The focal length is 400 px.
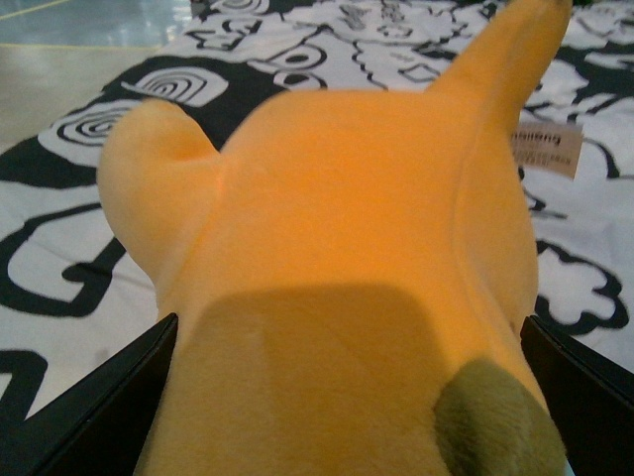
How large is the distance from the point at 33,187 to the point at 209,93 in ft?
0.897

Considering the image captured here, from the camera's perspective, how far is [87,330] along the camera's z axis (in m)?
0.218

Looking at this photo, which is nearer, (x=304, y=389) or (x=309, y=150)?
(x=304, y=389)

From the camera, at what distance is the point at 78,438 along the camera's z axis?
6.3 centimetres

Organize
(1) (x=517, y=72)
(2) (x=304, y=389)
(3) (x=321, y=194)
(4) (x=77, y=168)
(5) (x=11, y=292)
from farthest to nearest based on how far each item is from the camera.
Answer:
(4) (x=77, y=168) > (5) (x=11, y=292) > (1) (x=517, y=72) > (3) (x=321, y=194) > (2) (x=304, y=389)

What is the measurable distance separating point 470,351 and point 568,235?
0.264 meters

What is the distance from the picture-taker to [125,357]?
0.079 metres

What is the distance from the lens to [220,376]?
7.7 cm

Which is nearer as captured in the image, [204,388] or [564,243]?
[204,388]

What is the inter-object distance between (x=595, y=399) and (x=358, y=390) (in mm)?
47

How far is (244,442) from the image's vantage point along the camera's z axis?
6.8cm

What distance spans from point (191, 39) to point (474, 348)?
2.734ft

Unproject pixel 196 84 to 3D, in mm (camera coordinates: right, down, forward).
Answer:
(-170, -222, 552)

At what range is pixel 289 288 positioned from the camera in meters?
0.081

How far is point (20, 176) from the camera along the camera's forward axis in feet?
1.095

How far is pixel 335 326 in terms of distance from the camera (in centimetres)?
7.5

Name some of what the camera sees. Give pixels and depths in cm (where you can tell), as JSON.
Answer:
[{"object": "plush", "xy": [337, 228], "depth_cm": 8.9}, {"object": "white tag", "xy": [545, 151]}]

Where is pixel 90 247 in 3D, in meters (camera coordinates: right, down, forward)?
(-0.153, 0.003, 0.264)
